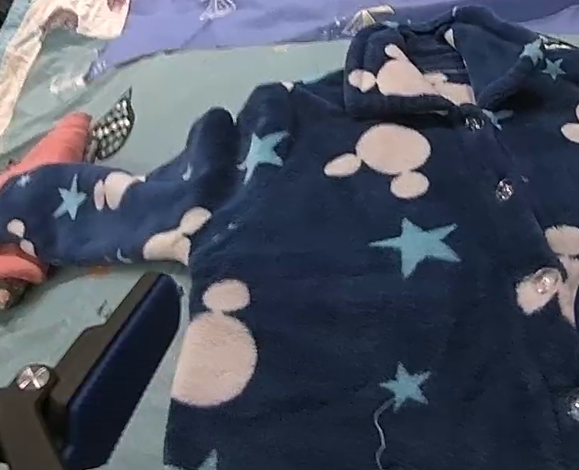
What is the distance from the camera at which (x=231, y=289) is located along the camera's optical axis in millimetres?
283

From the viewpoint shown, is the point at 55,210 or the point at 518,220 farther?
the point at 55,210

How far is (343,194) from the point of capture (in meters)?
0.32

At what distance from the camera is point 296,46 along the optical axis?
581 mm

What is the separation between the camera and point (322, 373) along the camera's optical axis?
23.4cm

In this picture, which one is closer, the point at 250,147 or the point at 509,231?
the point at 509,231

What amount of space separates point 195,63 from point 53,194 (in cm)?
28.8

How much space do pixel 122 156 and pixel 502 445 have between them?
1.737 feet

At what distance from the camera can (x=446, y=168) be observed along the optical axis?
321mm

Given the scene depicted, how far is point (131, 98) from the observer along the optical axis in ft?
2.16

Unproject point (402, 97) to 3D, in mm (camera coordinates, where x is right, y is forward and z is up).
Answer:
(95, 376, 116)

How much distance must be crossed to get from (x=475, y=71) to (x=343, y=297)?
0.891 feet

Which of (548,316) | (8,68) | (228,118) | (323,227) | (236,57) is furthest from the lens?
(8,68)

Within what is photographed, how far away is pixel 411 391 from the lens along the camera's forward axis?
216 mm

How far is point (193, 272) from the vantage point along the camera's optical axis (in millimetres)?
302

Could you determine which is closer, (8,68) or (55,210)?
(55,210)

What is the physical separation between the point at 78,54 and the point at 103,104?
0.29 metres

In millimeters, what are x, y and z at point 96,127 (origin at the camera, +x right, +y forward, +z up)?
(-295, 655, 148)

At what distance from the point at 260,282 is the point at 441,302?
10.6 centimetres

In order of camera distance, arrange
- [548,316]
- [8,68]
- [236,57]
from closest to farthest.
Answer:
[548,316], [236,57], [8,68]

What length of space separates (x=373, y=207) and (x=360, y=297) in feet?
0.24

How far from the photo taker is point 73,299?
15.87 inches

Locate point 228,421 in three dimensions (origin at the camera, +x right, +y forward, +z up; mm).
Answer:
(-34, 224, -95)
